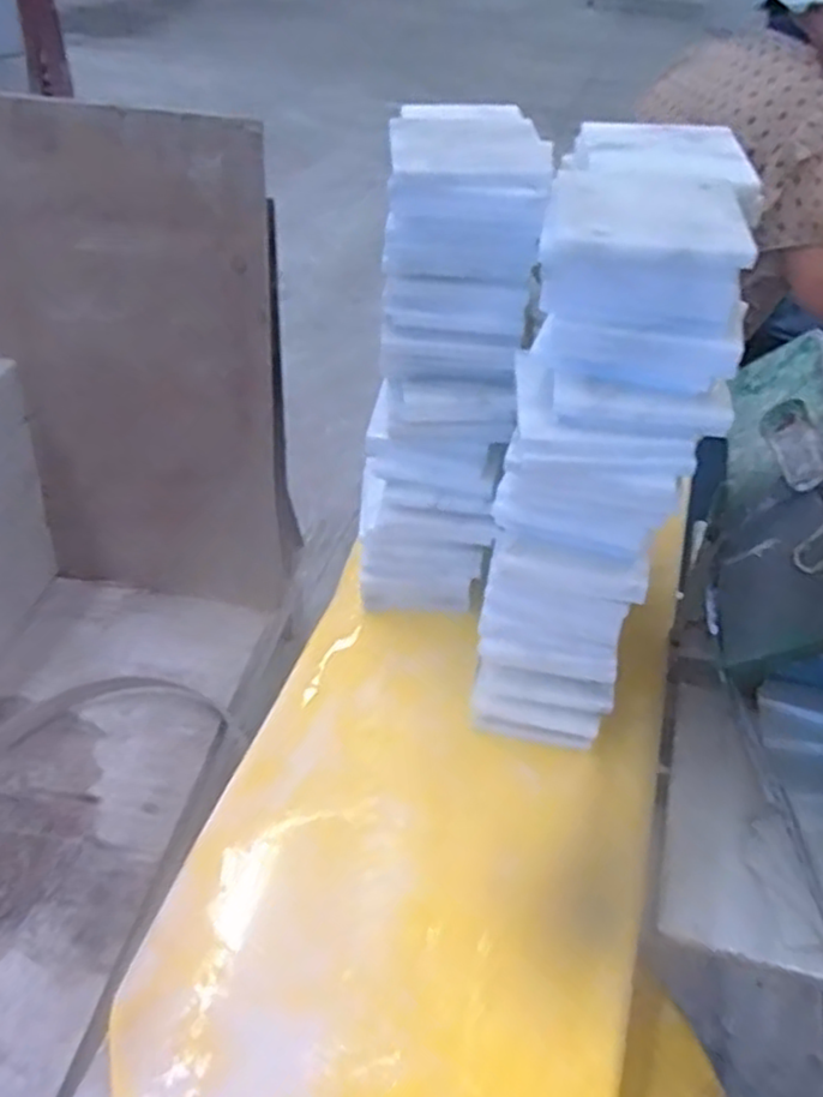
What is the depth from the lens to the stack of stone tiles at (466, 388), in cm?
68.2
